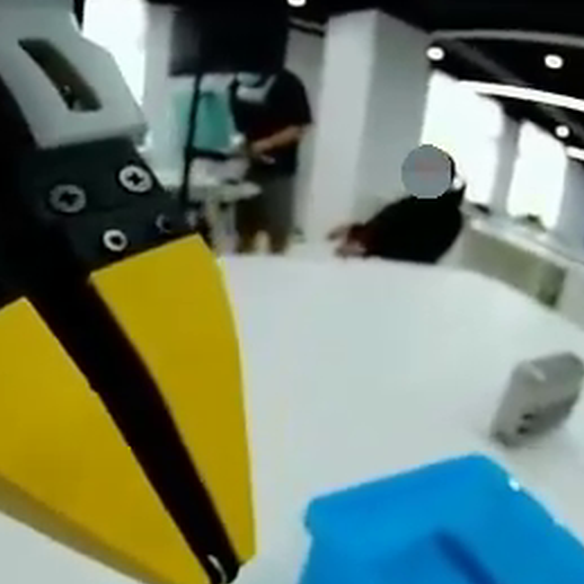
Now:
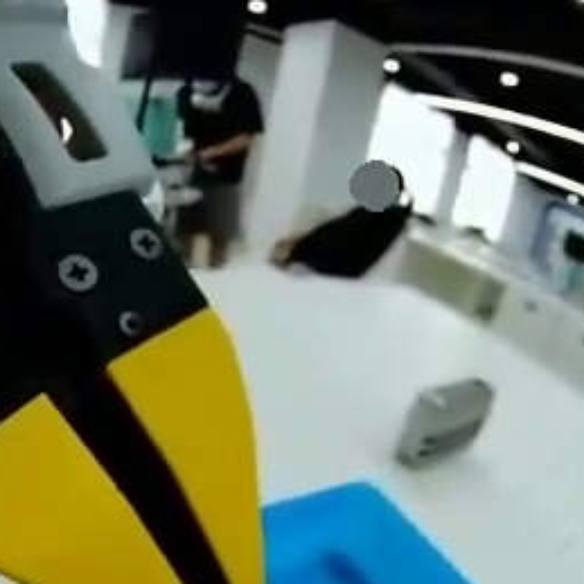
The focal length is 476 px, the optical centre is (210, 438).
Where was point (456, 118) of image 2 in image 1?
[504, 104]
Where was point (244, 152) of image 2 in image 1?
[295, 143]
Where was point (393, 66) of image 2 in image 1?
[437, 53]
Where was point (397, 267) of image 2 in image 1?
[462, 254]
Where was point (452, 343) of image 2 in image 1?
[528, 324]
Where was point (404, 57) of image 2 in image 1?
[447, 44]
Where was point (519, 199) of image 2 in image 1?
[573, 184]
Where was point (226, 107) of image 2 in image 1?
[270, 98]
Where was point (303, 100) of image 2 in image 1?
[351, 90]
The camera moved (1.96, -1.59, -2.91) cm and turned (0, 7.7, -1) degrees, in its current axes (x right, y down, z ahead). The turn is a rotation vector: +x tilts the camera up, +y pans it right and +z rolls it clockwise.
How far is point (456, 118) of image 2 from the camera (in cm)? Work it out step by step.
Same point in image 1: (504, 104)
Lens distortion: too large to triangulate
Depth by eye ~ 395.6 cm
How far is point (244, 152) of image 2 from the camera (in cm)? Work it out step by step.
Same point in image 1: (295, 143)
Lens distortion: too large to triangulate
Depth by eye ~ 210.4 cm
